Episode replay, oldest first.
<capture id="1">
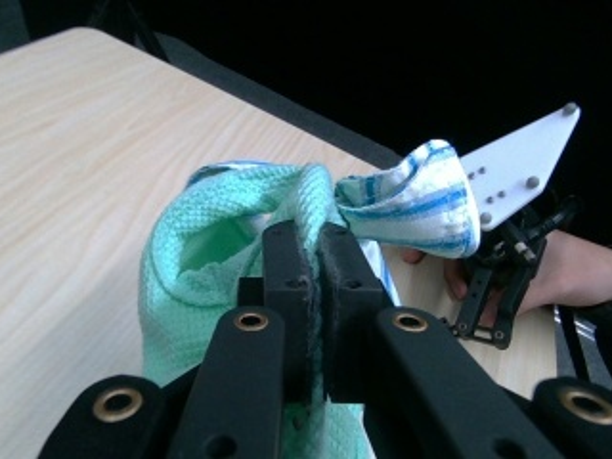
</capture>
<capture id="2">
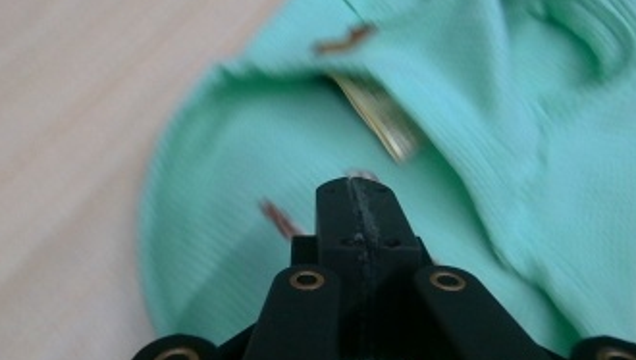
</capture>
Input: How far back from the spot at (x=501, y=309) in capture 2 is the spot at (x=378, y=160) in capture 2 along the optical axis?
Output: Around 9 cm.
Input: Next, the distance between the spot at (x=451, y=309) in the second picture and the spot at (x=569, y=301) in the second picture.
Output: Around 10 cm.
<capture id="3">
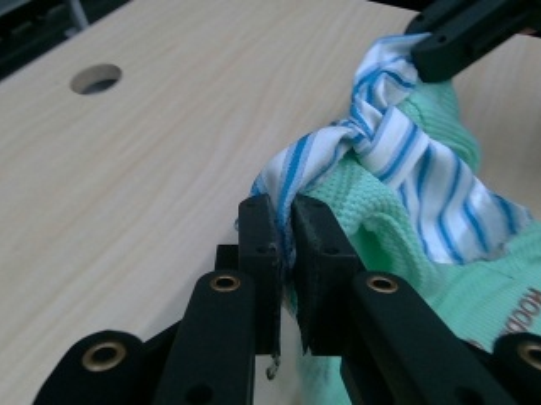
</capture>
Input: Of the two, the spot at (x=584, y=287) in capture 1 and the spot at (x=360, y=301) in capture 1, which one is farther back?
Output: The spot at (x=584, y=287) in capture 1.
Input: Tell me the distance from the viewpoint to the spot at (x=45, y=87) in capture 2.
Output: Around 16 cm.
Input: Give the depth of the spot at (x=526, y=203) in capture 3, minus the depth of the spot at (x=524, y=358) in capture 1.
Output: -10 cm.
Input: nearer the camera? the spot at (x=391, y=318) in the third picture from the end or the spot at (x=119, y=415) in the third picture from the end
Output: The spot at (x=119, y=415) in the third picture from the end.
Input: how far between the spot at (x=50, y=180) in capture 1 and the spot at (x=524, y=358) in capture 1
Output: Around 41 cm.
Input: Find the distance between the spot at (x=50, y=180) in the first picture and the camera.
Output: Around 31 cm.
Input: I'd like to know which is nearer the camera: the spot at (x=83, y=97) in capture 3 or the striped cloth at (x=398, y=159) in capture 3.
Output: The striped cloth at (x=398, y=159) in capture 3.
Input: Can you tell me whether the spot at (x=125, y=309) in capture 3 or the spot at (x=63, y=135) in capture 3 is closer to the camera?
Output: The spot at (x=125, y=309) in capture 3.
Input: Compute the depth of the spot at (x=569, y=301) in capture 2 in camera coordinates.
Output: Around 14 cm.
